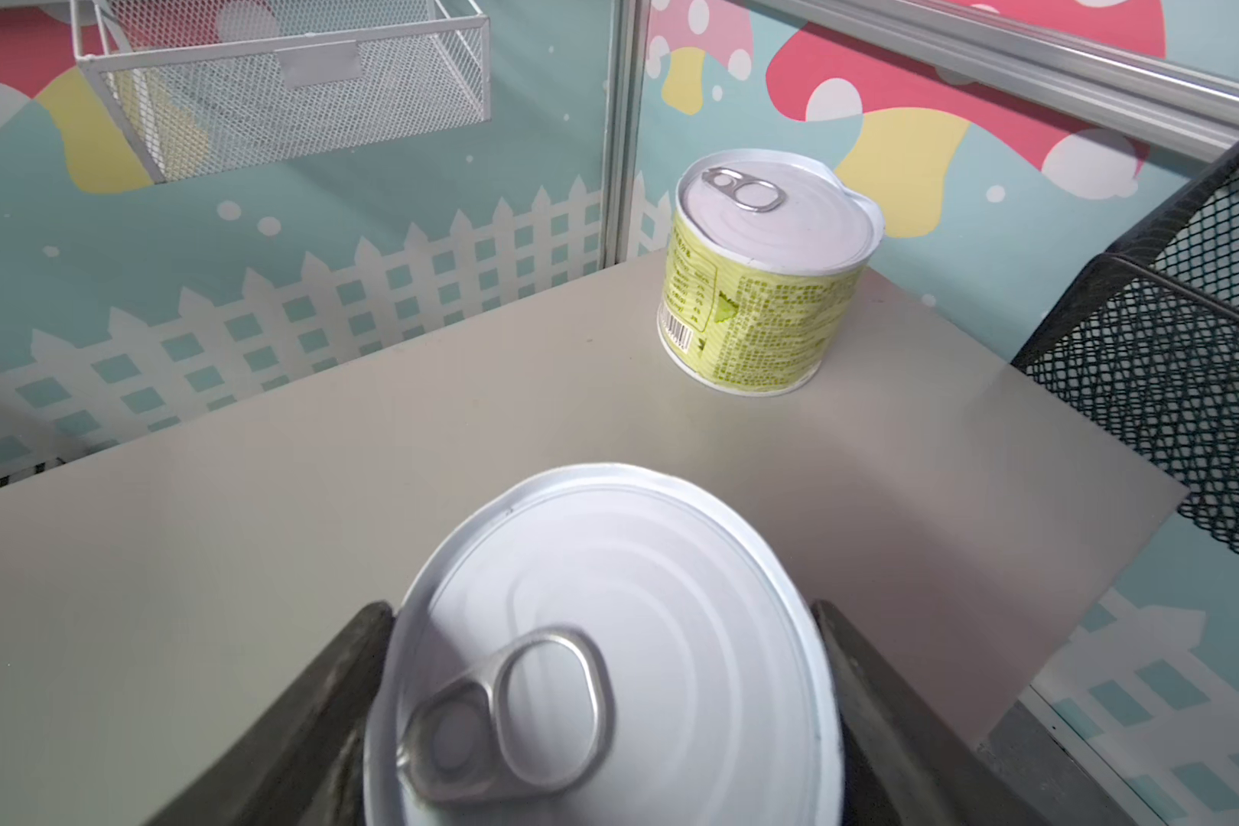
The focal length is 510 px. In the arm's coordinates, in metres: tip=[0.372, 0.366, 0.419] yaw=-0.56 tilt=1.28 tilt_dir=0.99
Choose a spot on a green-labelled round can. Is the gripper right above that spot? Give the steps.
Green-labelled round can: at (752, 305)
Where the gripper would land: (593, 639)
Offset right in the image ≈ 0.055 m
Offset up in the image ≈ 0.104 m
Image right, in the arm's axes = (cos(yaw), sin(yaw)) = (cos(-0.56), sin(-0.56)) = (0.847, -0.531)
Image up, in the arm's axes = (-sin(yaw), cos(yaw)) = (0.531, 0.847)
Move = offset right × image right + offset up × image up = 0.055 × (0.847, -0.531) + 0.104 × (0.531, 0.847) = (0.102, 0.059) m
Goal = tip + move = (0.372, 0.366) + (0.102, 0.059) = (0.474, 0.425) m
Length of the move = √(0.102² + 0.059²) = 0.118 m
Lined up (within 0.02 m)? 0.118 ≥ 0.02, so no
